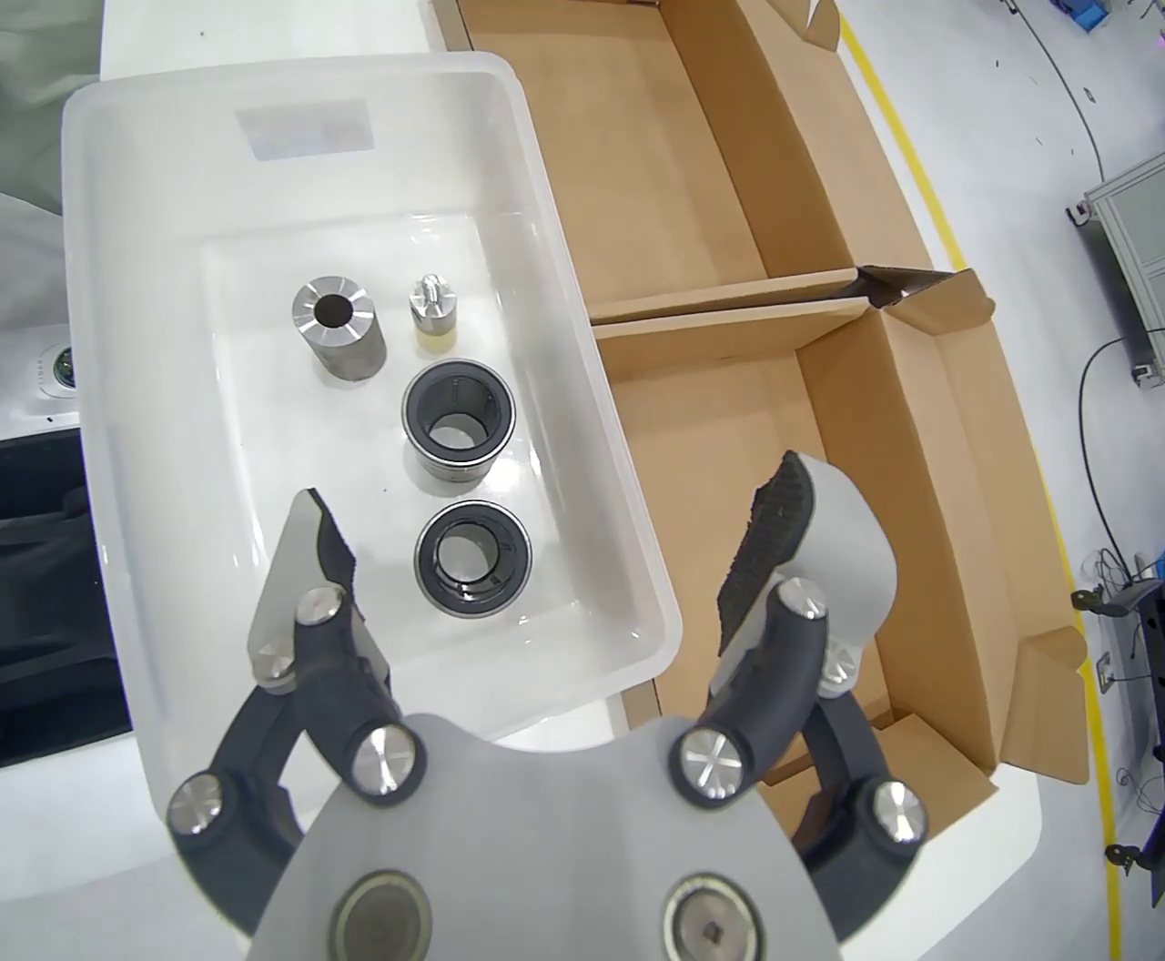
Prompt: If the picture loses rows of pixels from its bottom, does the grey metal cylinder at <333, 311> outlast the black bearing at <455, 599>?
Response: yes

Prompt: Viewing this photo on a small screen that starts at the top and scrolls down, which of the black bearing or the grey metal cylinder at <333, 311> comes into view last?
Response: the black bearing

